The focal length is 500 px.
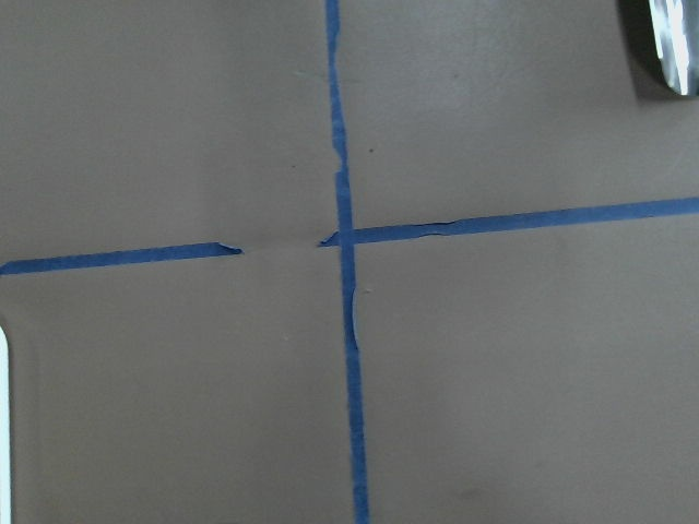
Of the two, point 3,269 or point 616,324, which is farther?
point 3,269

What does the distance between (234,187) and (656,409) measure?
1.018 feet

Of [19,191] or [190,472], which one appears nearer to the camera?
[190,472]

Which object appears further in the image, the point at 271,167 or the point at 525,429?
the point at 271,167

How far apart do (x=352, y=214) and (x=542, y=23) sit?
0.583ft

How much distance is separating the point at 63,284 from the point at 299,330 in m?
0.18

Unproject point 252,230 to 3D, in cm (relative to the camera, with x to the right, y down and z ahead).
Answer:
(-6.8, -2.1, 35.2)

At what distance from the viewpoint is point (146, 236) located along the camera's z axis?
1.189 feet

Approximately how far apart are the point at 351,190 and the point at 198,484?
0.23m

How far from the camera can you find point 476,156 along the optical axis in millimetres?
334

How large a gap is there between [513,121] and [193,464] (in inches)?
12.50

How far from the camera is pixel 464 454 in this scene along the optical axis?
1.067ft

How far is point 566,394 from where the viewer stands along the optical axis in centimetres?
31.9

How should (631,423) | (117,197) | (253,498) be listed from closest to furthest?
(631,423), (253,498), (117,197)

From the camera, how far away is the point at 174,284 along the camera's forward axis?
358mm

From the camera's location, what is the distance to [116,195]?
0.37 m

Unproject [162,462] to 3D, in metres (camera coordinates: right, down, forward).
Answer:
(-0.132, 0.141, 0.352)

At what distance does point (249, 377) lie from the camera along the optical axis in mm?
347

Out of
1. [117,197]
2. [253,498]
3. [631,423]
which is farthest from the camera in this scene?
[117,197]

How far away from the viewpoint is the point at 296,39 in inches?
13.99

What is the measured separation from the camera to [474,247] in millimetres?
331

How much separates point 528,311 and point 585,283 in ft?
0.13

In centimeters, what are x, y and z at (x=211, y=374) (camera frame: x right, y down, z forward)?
(-9.7, 8.0, 35.0)
